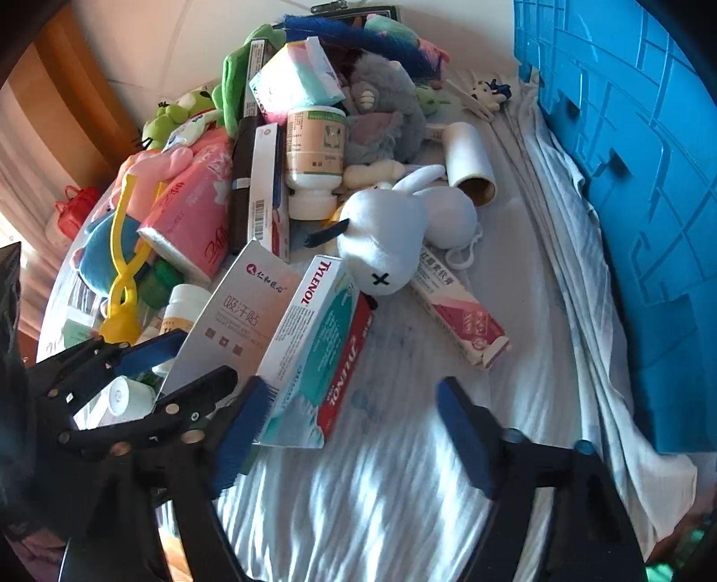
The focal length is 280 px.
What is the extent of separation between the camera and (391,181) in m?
0.23

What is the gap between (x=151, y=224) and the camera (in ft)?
0.58

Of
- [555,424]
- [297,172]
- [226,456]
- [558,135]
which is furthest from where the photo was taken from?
[558,135]

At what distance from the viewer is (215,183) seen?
0.22 metres

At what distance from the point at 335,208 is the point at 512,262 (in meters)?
0.16

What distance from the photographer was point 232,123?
0.760ft

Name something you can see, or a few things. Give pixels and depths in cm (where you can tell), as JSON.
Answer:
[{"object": "Tylenol box", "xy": [314, 354], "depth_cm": 14.1}, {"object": "blue crate", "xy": [637, 188]}, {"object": "tabletop", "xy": [395, 502], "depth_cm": 14.3}, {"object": "white rabbit plush", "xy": [390, 242], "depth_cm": 15.0}]

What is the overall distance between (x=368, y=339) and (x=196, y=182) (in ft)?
0.66

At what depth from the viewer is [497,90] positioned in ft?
0.96

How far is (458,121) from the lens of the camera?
303 millimetres

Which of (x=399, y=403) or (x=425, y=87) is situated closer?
(x=399, y=403)

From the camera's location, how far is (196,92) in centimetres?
41.5

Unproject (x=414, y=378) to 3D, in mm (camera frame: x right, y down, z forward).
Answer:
(41, 49, 179)

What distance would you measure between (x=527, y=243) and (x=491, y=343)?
103mm

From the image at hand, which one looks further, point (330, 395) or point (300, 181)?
point (300, 181)

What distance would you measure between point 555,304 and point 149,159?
407 mm

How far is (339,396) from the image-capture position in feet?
0.56

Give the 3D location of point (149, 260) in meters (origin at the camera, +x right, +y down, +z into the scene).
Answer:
(-0.211, -0.046, 0.228)
